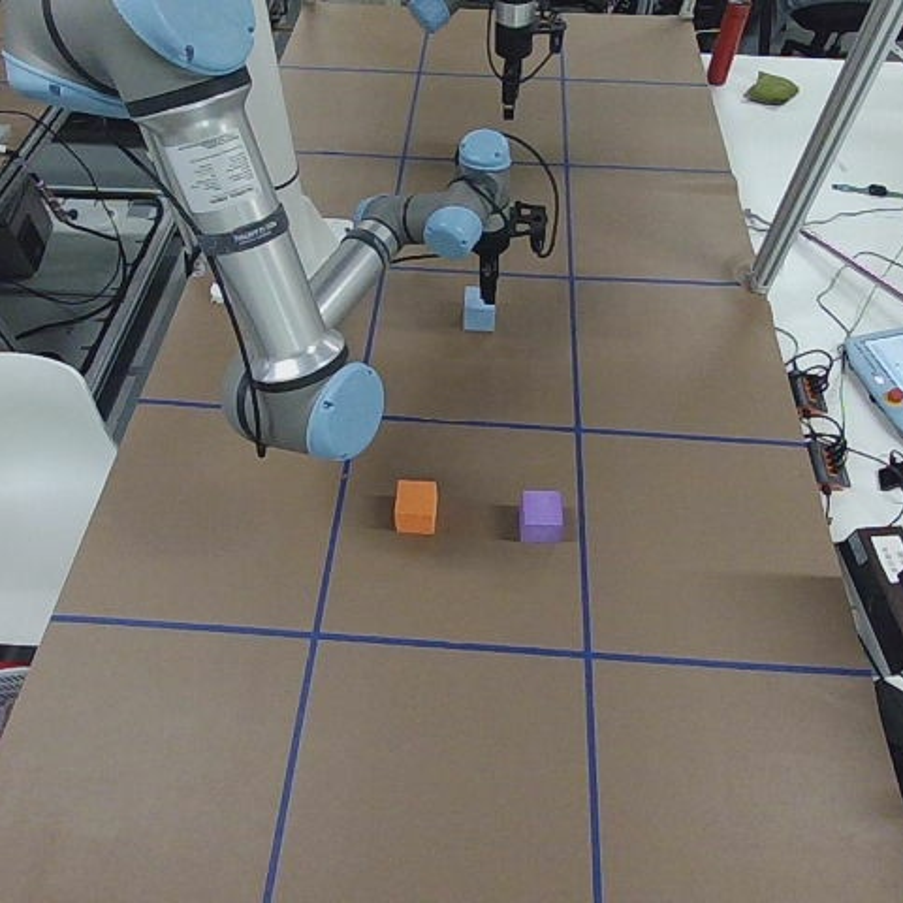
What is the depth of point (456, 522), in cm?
112.3
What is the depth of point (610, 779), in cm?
90.9
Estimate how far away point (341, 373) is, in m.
0.774
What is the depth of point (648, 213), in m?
1.578
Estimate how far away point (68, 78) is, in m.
0.636
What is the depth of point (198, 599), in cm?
104.8
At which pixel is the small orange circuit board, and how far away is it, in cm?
(809, 390), 137.5 cm
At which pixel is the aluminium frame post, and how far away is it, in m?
(832, 145), 1.157 m
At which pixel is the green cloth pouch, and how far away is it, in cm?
(768, 89), 204.1 cm
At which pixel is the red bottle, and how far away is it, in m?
(730, 34), 1.987 m
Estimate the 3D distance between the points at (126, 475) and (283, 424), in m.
0.524
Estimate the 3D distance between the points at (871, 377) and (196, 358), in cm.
133.4
